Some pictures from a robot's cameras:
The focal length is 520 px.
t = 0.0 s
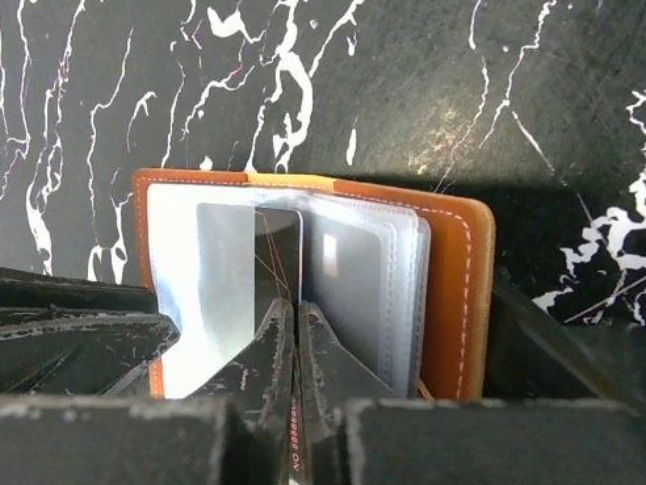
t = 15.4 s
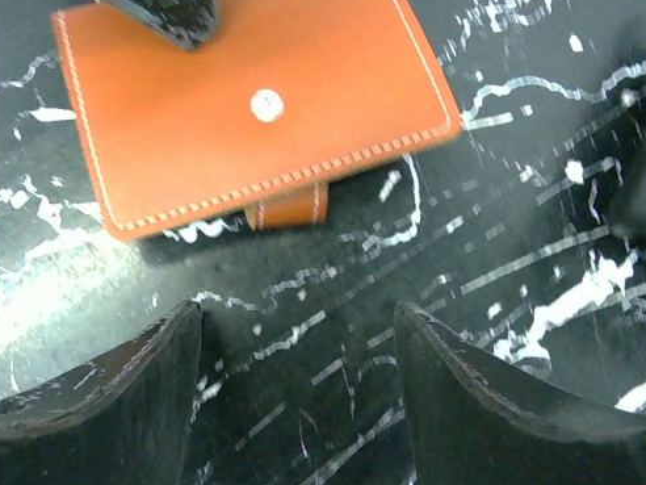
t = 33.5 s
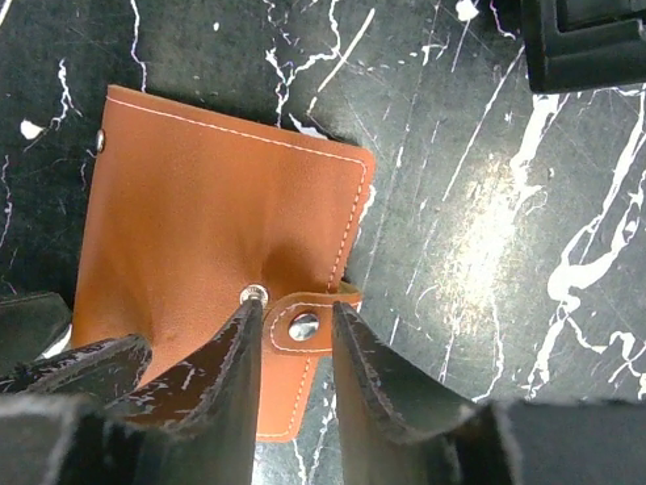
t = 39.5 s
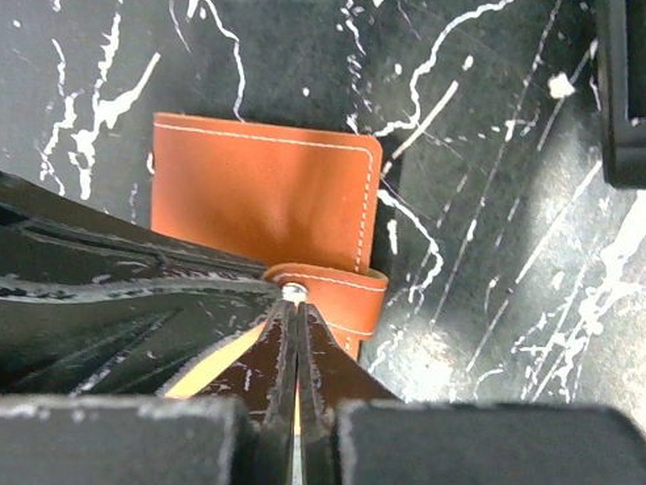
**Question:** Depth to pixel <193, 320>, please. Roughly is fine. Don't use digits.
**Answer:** Thirteen centimetres.

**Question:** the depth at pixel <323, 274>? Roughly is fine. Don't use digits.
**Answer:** Sixteen centimetres.

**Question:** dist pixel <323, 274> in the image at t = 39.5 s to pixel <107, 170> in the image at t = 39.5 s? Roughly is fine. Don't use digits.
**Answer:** Ten centimetres.

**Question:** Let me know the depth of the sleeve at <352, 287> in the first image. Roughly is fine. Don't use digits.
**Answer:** Thirteen centimetres.

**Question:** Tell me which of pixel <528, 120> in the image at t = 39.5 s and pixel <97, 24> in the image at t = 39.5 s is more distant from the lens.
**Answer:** Pixel <97, 24> in the image at t = 39.5 s.

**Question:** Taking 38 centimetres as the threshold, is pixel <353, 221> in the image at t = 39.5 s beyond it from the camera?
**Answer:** Nope.

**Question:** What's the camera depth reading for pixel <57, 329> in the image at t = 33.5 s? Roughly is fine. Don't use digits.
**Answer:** Sixteen centimetres.

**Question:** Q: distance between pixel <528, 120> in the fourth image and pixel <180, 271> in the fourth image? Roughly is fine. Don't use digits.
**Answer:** Eleven centimetres.

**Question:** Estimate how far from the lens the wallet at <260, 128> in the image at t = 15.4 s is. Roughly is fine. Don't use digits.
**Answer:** Fourteen centimetres.

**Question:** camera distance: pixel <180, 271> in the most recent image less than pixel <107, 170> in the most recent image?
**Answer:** Yep.

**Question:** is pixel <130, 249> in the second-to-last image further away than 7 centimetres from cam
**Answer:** Yep.

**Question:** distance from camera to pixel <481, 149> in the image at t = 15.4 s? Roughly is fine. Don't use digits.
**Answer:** Eighteen centimetres.

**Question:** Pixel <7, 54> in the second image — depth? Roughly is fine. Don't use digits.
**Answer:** Sixteen centimetres.

